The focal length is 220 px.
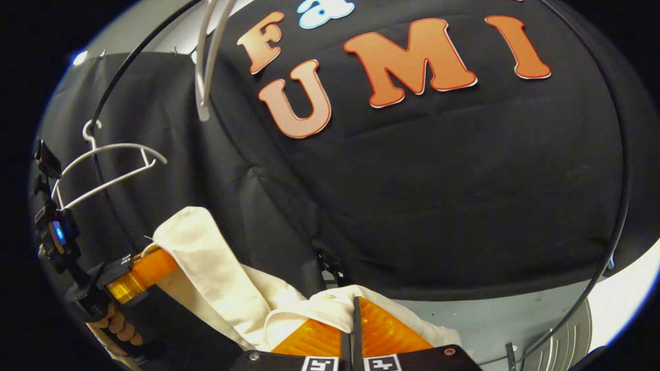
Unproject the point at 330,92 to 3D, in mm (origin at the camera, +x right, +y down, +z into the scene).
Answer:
(-5, -405, 767)

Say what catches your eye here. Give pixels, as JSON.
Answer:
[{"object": "cloth", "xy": [215, 272]}]

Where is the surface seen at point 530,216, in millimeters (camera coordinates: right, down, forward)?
(837, 133, 611)

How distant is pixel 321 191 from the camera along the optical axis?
1029 millimetres

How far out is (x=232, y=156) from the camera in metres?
1.05

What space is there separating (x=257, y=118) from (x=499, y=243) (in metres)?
1.35

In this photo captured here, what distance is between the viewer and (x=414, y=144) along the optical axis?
2.405 feet

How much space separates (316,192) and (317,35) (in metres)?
0.81

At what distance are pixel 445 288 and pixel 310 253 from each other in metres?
0.81

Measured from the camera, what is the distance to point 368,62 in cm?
65.3

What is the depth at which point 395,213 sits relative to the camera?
2.982 feet

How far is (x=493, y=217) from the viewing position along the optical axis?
70.3 centimetres

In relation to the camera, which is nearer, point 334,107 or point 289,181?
point 334,107

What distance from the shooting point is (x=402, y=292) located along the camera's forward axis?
1.10m

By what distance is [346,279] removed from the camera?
1271 mm

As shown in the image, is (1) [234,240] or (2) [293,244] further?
(2) [293,244]

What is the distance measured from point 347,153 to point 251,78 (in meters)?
0.63

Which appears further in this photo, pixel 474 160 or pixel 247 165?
pixel 247 165
